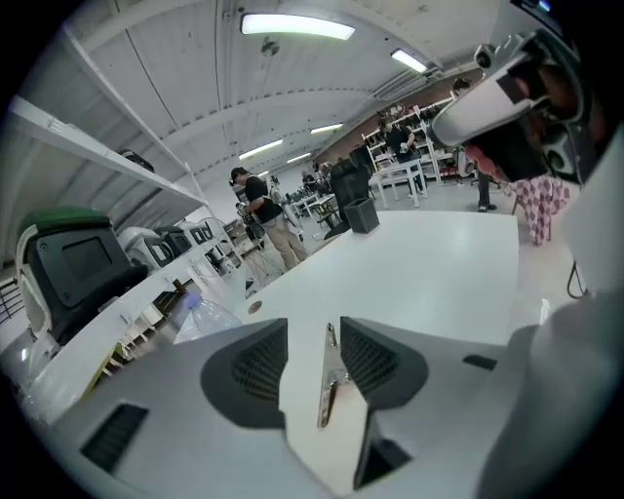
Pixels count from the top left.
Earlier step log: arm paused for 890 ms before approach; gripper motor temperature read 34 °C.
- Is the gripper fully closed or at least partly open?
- At least partly open
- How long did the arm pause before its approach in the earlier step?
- 890 ms
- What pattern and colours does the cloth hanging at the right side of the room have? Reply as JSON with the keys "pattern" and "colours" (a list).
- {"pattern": "checkered", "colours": ["red", "white"]}
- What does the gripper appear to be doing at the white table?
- Handling a small metallic object
- depth from camera for the point at (404, 285)
- ~0.283 metres
- Which one is more distant from the lens: the spot at (330, 381) or the white tabletop at (440, 273)?
- The white tabletop
